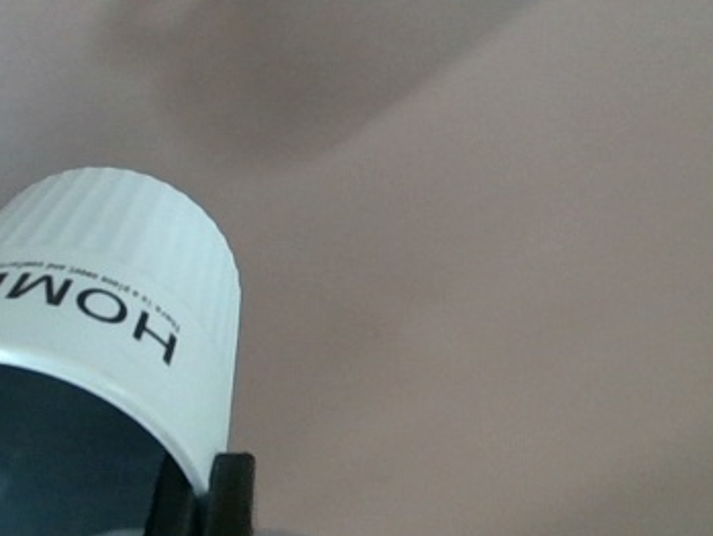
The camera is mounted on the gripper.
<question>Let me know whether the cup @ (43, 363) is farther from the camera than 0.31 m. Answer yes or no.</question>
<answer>no</answer>
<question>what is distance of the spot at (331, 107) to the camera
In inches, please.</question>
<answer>12.0 in</answer>
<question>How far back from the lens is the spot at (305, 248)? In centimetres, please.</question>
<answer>33.8 cm</answer>
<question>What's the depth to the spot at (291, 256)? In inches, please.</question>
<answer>13.4 in</answer>
